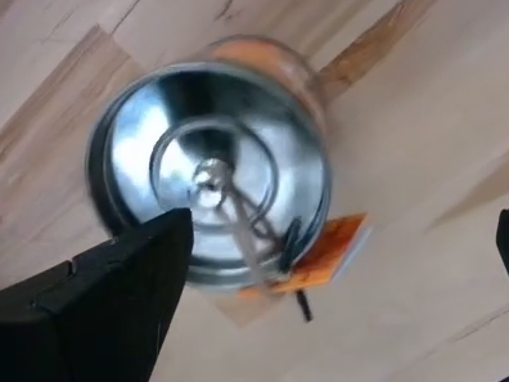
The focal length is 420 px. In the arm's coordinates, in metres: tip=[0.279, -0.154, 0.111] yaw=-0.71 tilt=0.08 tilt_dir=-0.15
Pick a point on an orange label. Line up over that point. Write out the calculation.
Orange label: pixel (330, 243)
Where the gripper would land: (335, 202)
Offset right in the image: about 0.000 m
Offset up in the image: about -0.020 m
Image right, in the arm's axes = (cos(yaw), sin(yaw)) = (cos(-0.71), sin(-0.71)) = (0.758, -0.652)
Image up, in the arm's axes = (-sin(yaw), cos(yaw)) = (0.652, 0.758)
Move = offset right * image right + offset up * image up = 0.000 * (0.758, -0.652) + (-0.020) * (0.652, 0.758) = (-0.013, -0.015) m
Goal = tip + move = (0.279, -0.154) + (-0.013, -0.015) = (0.266, -0.169) m
Length of the move = sqrt((-0.013)^2 + (-0.015)^2) = 0.01985 m
Lined up before the move (within 0.02 m)? 0.01985 < 0.02, so yes
